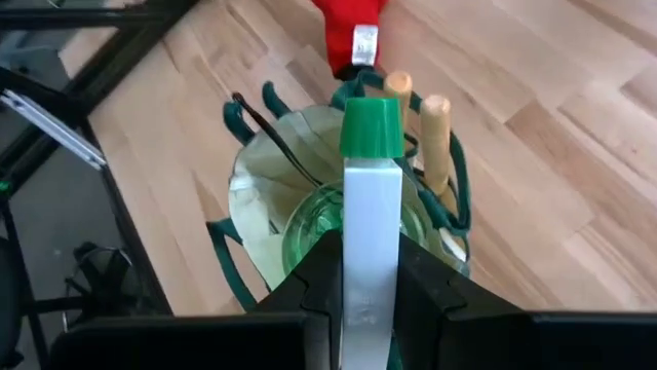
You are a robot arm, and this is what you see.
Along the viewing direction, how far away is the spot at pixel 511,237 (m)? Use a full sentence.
Seen from the camera, the spot at pixel 511,237 lies at a depth of 0.316 meters.
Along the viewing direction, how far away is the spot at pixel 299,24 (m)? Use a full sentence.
Seen from the camera, the spot at pixel 299,24 lies at a depth of 0.459 meters.
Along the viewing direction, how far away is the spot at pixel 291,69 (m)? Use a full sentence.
Seen from the camera, the spot at pixel 291,69 lies at a depth of 0.448 meters.
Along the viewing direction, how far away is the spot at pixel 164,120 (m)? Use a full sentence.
Seen from the camera, the spot at pixel 164,120 lies at a depth of 0.511 meters.
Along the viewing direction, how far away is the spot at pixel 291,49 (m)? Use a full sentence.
Seen from the camera, the spot at pixel 291,49 lies at a depth of 0.455 meters.
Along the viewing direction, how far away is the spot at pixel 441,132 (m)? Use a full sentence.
Seen from the camera, the spot at pixel 441,132 lies at a depth of 0.196 meters.
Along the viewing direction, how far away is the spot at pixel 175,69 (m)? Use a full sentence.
The distance between the camera and the spot at pixel 175,69 comes out to 0.527 meters.
